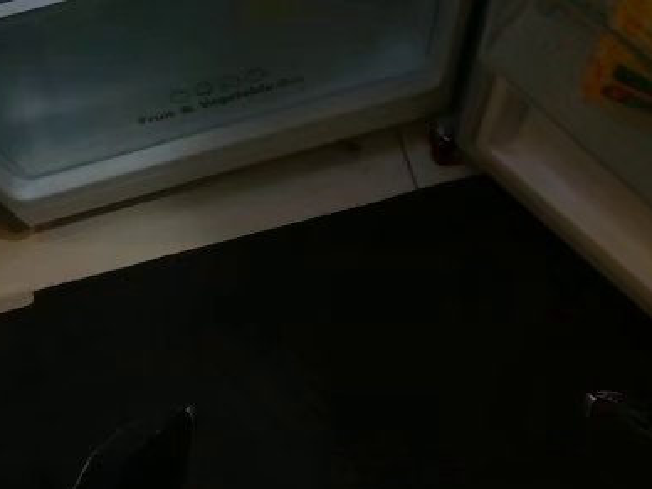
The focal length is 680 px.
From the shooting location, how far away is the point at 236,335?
1.837ft

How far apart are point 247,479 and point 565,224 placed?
0.314 metres

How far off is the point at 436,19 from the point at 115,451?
48.1 cm

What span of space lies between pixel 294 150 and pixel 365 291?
0.440 feet

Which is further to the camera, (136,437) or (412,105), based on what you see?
(412,105)

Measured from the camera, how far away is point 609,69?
0.352 meters

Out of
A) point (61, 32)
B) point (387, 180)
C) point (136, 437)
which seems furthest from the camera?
point (387, 180)

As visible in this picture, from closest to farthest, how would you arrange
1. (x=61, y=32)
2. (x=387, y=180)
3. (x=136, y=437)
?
(x=136, y=437) → (x=61, y=32) → (x=387, y=180)

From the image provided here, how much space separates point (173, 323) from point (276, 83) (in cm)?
21.3

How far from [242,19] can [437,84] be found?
0.174 metres

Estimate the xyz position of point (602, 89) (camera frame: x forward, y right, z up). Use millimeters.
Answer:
(367, 148, 82)

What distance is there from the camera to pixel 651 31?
304 mm

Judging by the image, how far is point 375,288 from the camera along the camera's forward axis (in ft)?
1.856

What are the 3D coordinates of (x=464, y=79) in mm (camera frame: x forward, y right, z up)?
(553, 111, 131)

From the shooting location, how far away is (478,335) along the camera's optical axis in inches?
21.47

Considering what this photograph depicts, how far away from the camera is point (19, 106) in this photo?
1.606 ft

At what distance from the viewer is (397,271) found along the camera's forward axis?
1.868 feet

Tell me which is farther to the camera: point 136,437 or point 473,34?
point 473,34

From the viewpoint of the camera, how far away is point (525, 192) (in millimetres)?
528

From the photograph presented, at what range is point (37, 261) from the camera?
1.949ft

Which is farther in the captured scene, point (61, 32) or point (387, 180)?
point (387, 180)

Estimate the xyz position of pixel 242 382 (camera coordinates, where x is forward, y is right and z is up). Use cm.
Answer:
(54.6, -6.8, -11.3)
